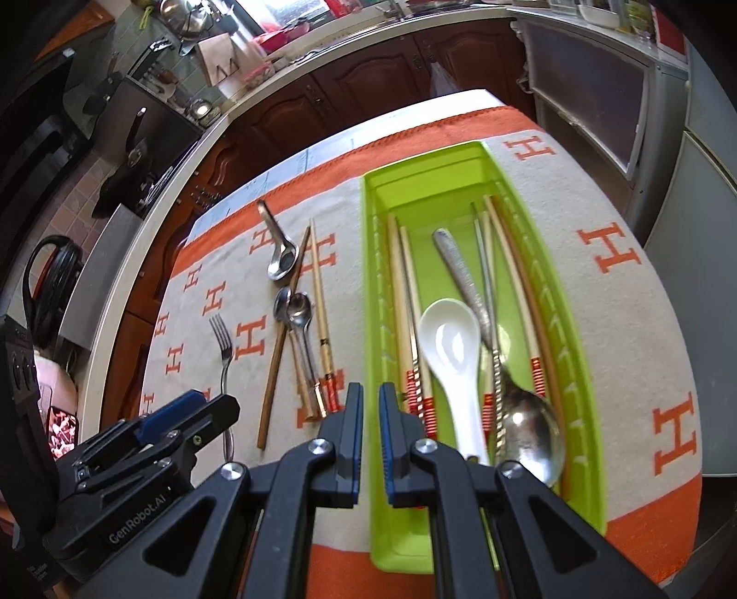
far object the surface at (511, 371) vs the surface at (133, 247): the surface at (133, 247)
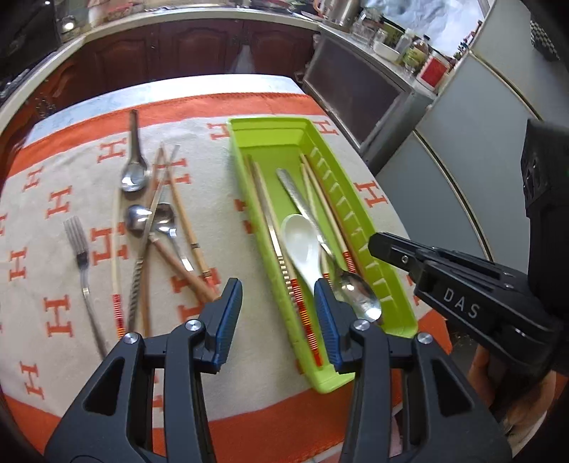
far object the surface at (113, 125) vs the surface at (391, 280): the surface at (113, 125)
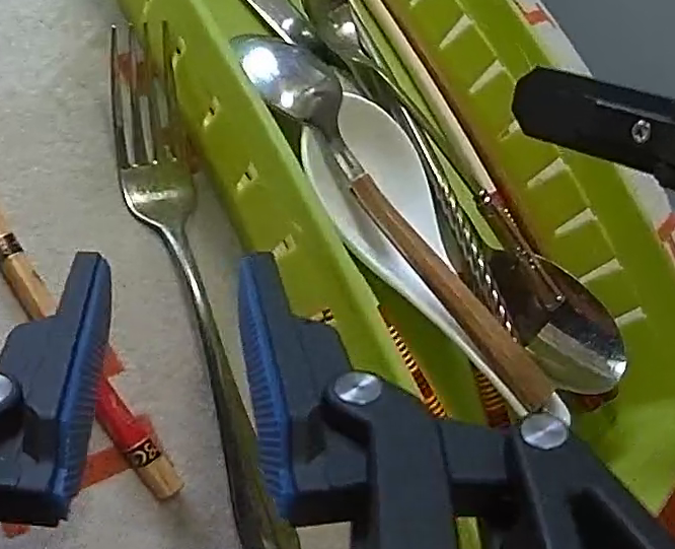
far object the surface at (399, 217) vs the surface at (325, 261): the surface at (399, 217)
